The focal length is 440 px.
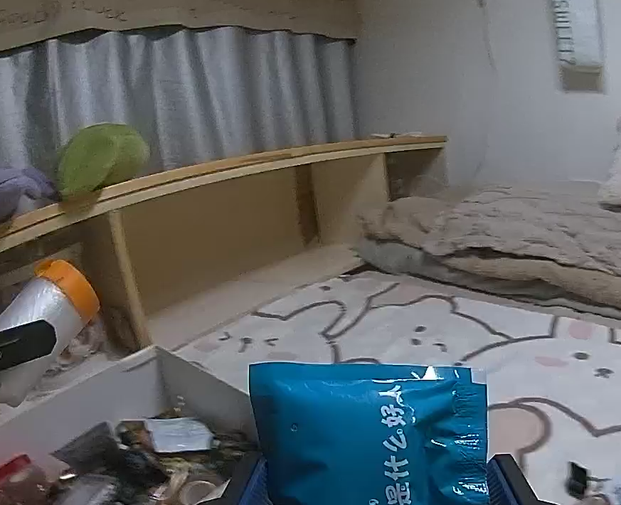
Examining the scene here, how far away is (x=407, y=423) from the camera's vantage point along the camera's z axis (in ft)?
0.320

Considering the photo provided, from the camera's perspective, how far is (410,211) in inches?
40.91

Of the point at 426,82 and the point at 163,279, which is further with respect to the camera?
the point at 426,82

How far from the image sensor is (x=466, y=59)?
121.0cm

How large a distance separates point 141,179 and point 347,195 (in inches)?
25.74

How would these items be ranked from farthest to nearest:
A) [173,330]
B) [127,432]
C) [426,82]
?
[426,82], [173,330], [127,432]

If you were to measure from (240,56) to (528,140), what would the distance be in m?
0.847

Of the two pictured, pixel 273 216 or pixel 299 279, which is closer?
pixel 299 279

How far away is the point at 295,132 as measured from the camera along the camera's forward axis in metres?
1.297

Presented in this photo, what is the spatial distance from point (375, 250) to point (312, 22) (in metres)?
0.803

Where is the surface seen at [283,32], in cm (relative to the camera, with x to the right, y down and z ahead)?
(-10.4, -67.9, 122.7)

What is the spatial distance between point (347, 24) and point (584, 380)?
1.346 m

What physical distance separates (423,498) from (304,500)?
1.15 inches

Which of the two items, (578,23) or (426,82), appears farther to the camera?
(426,82)

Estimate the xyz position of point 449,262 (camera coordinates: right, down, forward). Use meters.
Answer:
(0.288, 0.017, 0.889)

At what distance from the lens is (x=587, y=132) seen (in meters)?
1.015

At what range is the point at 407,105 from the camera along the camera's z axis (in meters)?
1.396

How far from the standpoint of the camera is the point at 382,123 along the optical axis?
4.859ft

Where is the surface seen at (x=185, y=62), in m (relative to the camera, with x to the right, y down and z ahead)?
(-0.331, -0.500, 1.031)

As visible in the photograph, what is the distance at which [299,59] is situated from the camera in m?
1.286

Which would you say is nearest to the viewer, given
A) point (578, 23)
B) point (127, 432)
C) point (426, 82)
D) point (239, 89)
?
point (127, 432)

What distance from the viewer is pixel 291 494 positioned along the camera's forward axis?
0.095 metres

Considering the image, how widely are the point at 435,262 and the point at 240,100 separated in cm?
68.8
